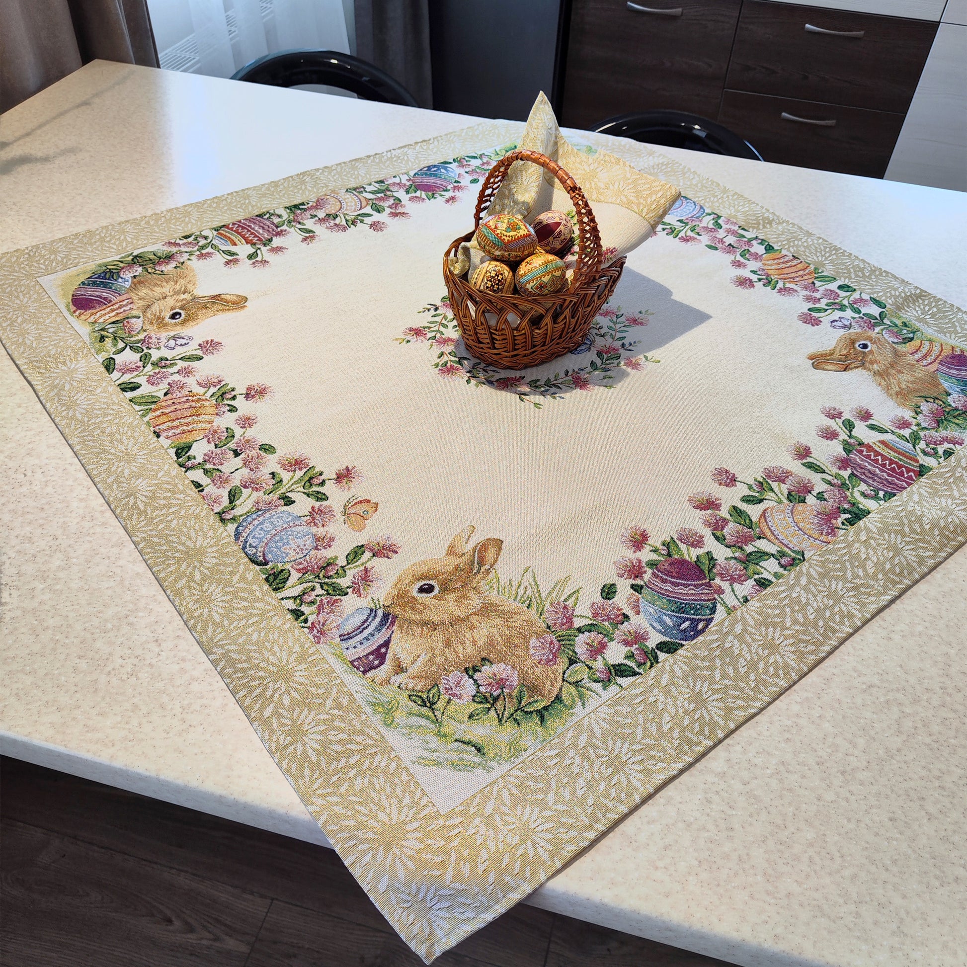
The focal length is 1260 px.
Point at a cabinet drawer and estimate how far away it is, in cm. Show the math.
Pixel: (813, 141)
Endpoints: (718, 114), (893, 149)
Size in pixels = √((893 - 718)² + (149 - 114)²) = 178 px
Actual size ≈ 48.4 cm
Depth = focal length × actual size / size in pixels = 1260 × 48.4 / 178 = 342.6 cm
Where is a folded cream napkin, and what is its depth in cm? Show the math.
Pixel: (598, 181)
Endpoints: (501, 185), (677, 198)
Size in pixels = √((677 - 501)² + (198 - 185)²) = 176 px
Actual size ≈ 22.9 cm
Depth = focal length × actual size / size in pixels = 1260 × 22.9 / 176 = 163.9 cm
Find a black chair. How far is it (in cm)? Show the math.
Pixel: (327, 73)
Endpoints: (236, 71), (412, 95)
Size in pixels = √((412 - 236)² + (95 - 71)²) = 178 px
Actual size ≈ 33.0 cm
Depth = focal length × actual size / size in pixels = 1260 × 33.0 / 178 = 233.6 cm
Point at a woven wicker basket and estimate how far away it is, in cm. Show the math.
Pixel: (532, 315)
Endpoints: (509, 367), (567, 172)
Size in pixels = √((567 - 509)² + (367 - 172)²) = 203 px
Actual size ≈ 24.8 cm
Depth = focal length × actual size / size in pixels = 1260 × 24.8 / 203 = 153.9 cm
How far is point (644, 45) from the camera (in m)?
3.440
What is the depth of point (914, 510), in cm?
144.5
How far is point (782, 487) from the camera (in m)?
1.464
